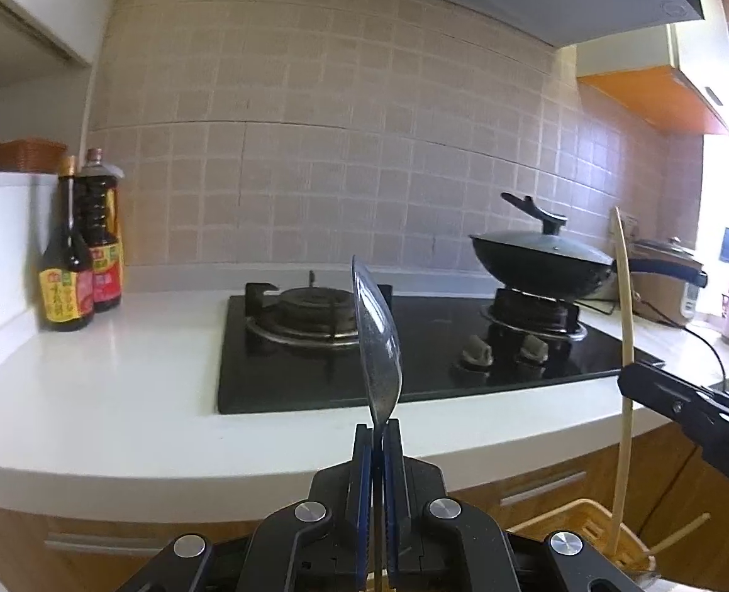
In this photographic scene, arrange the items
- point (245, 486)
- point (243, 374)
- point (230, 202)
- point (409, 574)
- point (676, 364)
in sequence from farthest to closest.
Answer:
point (230, 202)
point (676, 364)
point (243, 374)
point (245, 486)
point (409, 574)

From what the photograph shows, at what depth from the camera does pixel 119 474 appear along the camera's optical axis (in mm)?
224

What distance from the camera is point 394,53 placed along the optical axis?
769mm

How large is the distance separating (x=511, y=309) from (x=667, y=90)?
85.4cm

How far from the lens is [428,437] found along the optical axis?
0.322 meters

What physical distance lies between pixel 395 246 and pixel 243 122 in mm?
443

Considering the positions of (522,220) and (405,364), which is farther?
(522,220)

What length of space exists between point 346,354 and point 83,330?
16.52 inches

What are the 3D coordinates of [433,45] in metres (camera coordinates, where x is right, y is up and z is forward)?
(0.156, 0.614, 0.786)

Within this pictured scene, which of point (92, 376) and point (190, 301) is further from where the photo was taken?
point (190, 301)

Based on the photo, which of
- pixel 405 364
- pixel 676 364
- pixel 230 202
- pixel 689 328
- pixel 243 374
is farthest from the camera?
pixel 689 328

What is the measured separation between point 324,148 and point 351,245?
0.224m

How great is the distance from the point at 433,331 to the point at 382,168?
42.2 cm

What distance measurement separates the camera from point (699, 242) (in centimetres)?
100.0

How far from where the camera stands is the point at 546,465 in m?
0.354

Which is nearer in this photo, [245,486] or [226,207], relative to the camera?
[245,486]

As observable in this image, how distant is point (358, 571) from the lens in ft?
0.199

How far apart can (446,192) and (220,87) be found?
1.870 feet

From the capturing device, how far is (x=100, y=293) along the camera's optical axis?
0.561 meters

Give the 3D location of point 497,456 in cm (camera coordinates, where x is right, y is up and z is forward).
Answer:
(12.4, -14.8, 32.3)

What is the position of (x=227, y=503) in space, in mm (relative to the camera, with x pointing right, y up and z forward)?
(-107, -155, 252)

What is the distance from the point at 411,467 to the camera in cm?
9.3

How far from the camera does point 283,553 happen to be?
61mm
